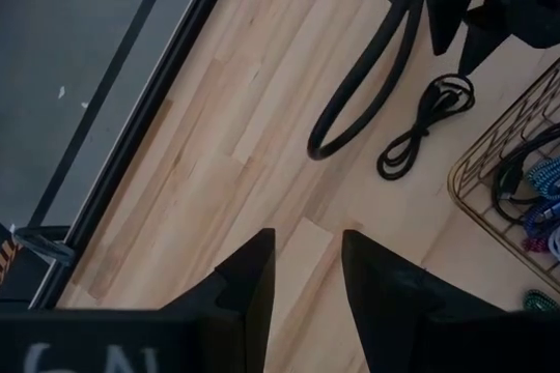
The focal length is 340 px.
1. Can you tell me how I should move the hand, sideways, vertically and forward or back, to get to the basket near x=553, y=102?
right: 10.4 inches; up: 1.0 inches; forward: 9.9 inches
